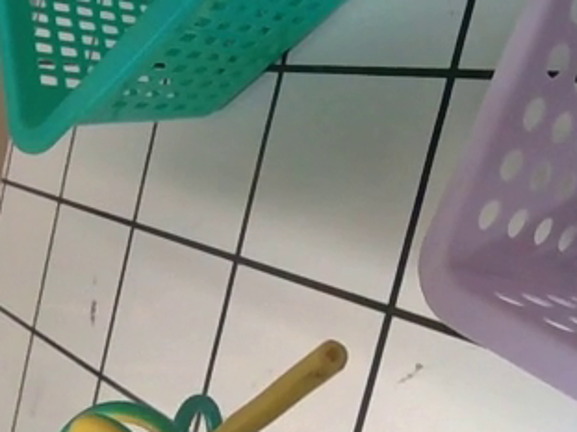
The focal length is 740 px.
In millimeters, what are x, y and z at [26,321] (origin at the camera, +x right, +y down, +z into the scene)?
(-198, 80, 533)

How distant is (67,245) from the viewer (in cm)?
50.6

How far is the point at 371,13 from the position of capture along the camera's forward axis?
348 mm

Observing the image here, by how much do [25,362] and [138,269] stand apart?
0.509 ft

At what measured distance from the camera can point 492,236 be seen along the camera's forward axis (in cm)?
22.0

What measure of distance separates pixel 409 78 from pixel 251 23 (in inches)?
2.86

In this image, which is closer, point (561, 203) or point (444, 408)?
point (561, 203)

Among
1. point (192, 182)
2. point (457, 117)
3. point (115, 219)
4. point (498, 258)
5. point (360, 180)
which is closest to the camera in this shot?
point (498, 258)

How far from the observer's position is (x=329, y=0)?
34.7 cm

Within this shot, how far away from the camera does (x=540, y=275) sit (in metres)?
0.241

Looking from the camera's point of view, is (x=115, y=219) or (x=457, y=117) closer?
(x=457, y=117)

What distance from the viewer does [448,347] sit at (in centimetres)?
29.4

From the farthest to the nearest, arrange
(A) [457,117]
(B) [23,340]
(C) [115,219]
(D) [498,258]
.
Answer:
(B) [23,340]
(C) [115,219]
(A) [457,117]
(D) [498,258]

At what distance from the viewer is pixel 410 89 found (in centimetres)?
32.6

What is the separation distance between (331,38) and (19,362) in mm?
341

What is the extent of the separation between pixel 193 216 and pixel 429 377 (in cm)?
17.2

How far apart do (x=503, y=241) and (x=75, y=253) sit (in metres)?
0.345

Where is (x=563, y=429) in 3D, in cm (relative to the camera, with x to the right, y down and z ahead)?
(9.3, 7.3, 25.9)

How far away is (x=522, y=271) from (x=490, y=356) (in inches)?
2.40

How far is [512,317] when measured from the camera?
19.1cm

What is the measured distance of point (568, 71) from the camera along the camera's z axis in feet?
0.706

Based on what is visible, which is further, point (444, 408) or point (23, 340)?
point (23, 340)

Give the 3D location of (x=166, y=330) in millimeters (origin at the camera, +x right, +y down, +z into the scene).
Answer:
(-71, 67, 416)
